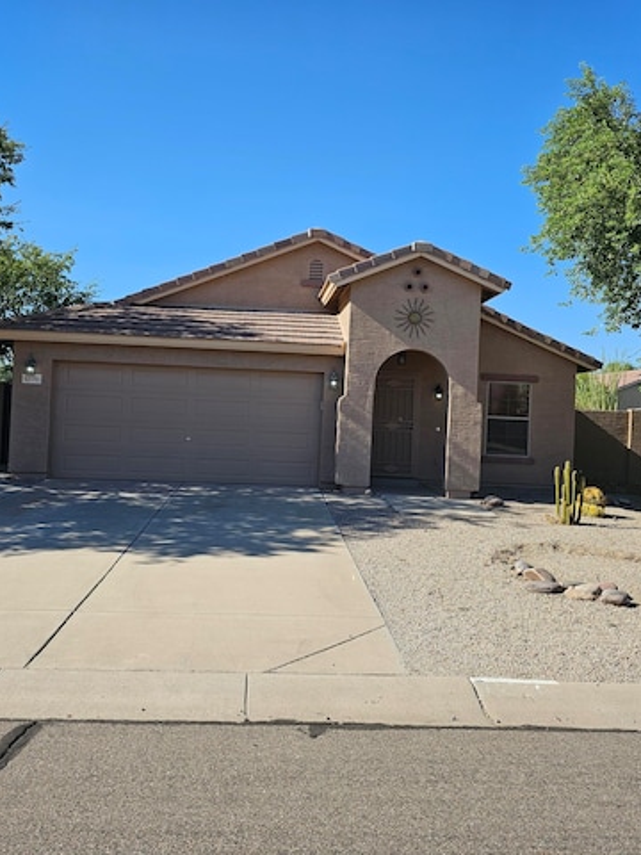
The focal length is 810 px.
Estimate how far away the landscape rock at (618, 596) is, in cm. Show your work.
Opposite edges: (598, 596), (634, 602)
Physical span ≈ 34.9 cm
Span in pixels = √((634 - 598)² + (602 - 596)²) = 36 px
Depth = focal length × physical span / span in pixels = 810 × 34.9 / 36 = 785.2 cm
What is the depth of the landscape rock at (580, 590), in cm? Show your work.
Opposite edges: (564, 591), (602, 592)
Physical span ≈ 36.5 cm
Span in pixels = √((602 - 564)² + (592 - 591)²) = 38 px
Depth = focal length × physical span / span in pixels = 810 × 36.5 / 38 = 778.0 cm
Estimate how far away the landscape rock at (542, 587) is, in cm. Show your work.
Opposite edges: (524, 586), (564, 589)
Physical span ≈ 39.7 cm
Span in pixels = √((564 - 524)² + (589 - 586)²) = 40 px
Depth = focal length × physical span / span in pixels = 810 × 39.7 / 40 = 803.9 cm
